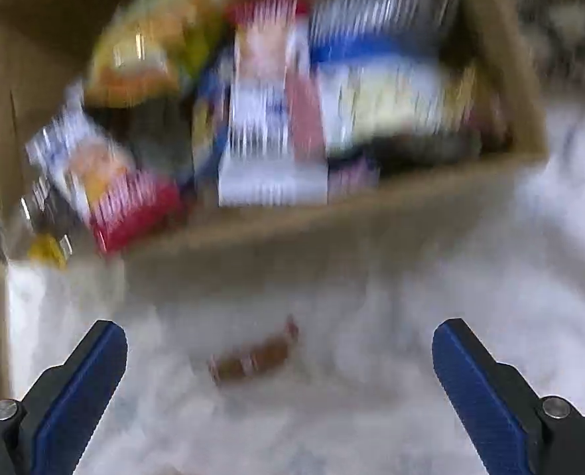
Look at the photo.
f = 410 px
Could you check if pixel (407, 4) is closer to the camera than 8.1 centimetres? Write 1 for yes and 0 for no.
0
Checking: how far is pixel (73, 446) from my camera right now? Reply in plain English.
Depth: 7.2 centimetres.
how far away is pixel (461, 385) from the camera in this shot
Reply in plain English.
I'd estimate 9.1 centimetres.
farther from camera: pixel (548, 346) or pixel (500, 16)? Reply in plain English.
Pixel (548, 346) is more distant.
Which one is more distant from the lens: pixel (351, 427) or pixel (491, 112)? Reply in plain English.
I think pixel (351, 427).
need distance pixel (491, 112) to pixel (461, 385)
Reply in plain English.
About 11.0 centimetres.
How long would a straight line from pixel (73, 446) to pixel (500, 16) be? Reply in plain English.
Estimated: 16.6 centimetres.
